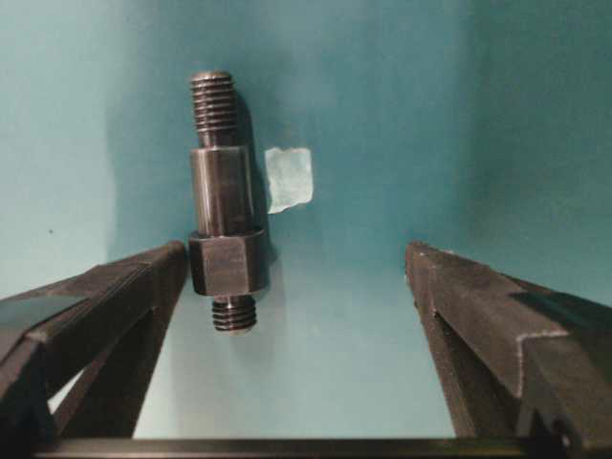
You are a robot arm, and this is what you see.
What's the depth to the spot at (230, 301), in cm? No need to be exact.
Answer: 16 centimetres
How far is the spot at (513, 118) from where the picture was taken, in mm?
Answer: 163 millimetres
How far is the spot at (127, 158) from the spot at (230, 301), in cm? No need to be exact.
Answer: 5 centimetres
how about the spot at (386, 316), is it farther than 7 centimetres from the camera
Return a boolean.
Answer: true
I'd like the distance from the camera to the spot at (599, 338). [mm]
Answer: 86 millimetres
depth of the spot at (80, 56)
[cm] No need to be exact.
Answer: 16 centimetres
